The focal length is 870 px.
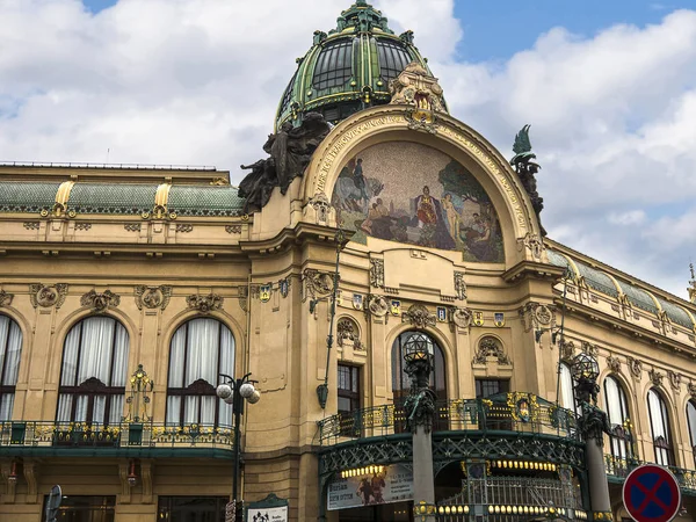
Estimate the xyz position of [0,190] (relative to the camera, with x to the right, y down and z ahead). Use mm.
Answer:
(-13033, -2633, 32688)

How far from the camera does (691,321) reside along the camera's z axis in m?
45.0

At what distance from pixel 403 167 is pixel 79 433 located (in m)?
15.7

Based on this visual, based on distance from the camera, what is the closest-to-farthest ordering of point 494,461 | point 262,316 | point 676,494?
point 676,494
point 494,461
point 262,316

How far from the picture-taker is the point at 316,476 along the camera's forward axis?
27281 millimetres

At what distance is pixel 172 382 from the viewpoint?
3002 cm

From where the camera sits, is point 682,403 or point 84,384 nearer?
point 84,384

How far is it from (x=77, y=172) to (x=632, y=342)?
25942 millimetres

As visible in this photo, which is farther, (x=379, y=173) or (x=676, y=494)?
(x=379, y=173)

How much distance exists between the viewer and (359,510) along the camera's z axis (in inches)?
1121

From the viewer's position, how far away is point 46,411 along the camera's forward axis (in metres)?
29.0

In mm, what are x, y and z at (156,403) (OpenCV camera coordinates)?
(-6468, 4788, 29359)

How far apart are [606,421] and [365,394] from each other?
799cm

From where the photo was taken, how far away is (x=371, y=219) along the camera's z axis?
109 feet

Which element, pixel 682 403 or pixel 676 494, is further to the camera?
pixel 682 403

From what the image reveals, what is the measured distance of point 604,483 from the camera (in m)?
26.6

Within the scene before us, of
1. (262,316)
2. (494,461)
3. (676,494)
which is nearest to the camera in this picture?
(676,494)

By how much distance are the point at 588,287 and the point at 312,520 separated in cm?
1805

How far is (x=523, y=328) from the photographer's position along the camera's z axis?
3328cm

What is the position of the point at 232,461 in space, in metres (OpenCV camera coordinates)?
(-3.71, 6.43, 28.00)

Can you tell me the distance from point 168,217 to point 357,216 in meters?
7.00

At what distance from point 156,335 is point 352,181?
9358 mm

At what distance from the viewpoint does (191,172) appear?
3762 cm
